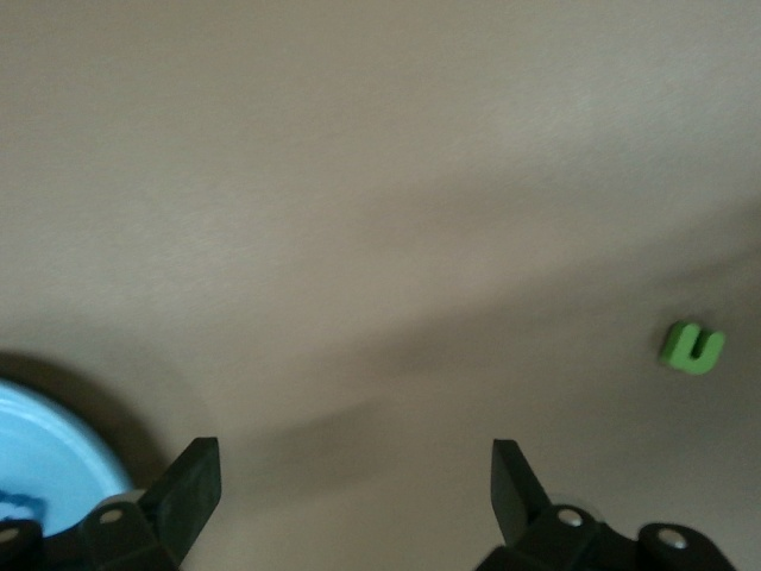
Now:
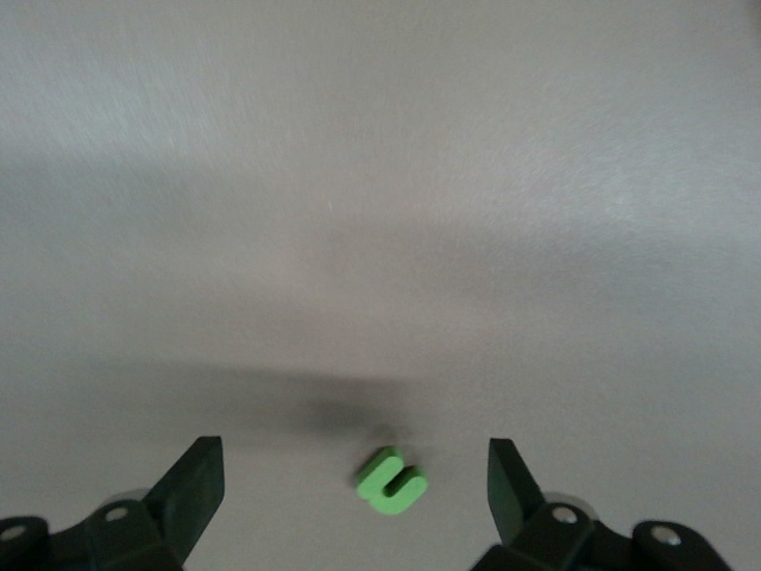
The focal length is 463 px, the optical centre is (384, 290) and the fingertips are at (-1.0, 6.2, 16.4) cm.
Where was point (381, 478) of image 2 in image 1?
[685, 346]
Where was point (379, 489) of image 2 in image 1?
[687, 355]
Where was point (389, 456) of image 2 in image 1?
[684, 326]
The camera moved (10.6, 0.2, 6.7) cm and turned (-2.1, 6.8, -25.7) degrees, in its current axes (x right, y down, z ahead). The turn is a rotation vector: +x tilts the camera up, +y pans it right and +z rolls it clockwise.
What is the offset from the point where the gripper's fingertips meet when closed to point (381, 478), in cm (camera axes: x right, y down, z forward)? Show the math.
Same point in image 1: (685, 346)
Lens distortion: small
With the camera's turn undone = (685, 346) rotated by (2.1, -6.8, 25.7) degrees = (566, 431)
Disparity in x = 566 − 381 = 185 px
Pixels from centre = 566 − 384 = 182 px
Depth = (focal length × move right − pixels from centre × move ahead) ÷ disparity = (463 × 10.6 − 182 × 6.7) ÷ 185 = (4907.8 − 1219.4) ÷ 185 = 3688.4 ÷ 185 = 19.9 cm
Right of the camera = (x − centre x) × depth ÷ focal length = (381 − 384) × 19.9 ÷ 463 = -0.1 cm
Down from the camera = (y − centre y) × depth ÷ focal length = (478 − 290) × 19.9 ÷ 463 = 8.1 cm
From the fingertips = (right, down, depth) − fingertips = (-0.1, 8.1, 19.9) − (-1.0, 6.2, 16.4) = (0.9, 1.9, 3.5) cm
Would the fingertips close on that exact spot? no
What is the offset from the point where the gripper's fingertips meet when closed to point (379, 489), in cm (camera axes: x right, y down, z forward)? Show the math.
Same point in image 1: (687, 355)
Lens distortion: small
With the camera's turn undone = (687, 355) rotated by (2.1, -6.8, 25.7) degrees = (564, 439)
Disparity in x = 564 − 379 = 185 px
Pixels from centre = 564 − 384 = 180 px
Depth = (focal length × move right − pixels from centre × move ahead) ÷ disparity = (463 × 10.6 − 180 × 6.7) ÷ 185 = (4907.8 − 1206) ÷ 185 = 3701.8 ÷ 185 = 20.0 cm
Right of the camera = (x − centre x) × depth ÷ focal length = (379 − 384) × 20.0 ÷ 463 = -0.2 cm
Down from the camera = (y − centre y) × depth ÷ focal length = (489 − 290) × 20.0 ÷ 463 = 8.6 cm
From the fingertips = (right, down, depth) − fingertips = (-0.2, 8.6, 20.0) − (-1.0, 6.2, 16.4) = (0.8, 2.4, 3.6) cm
Would the fingertips close on that exact spot? no
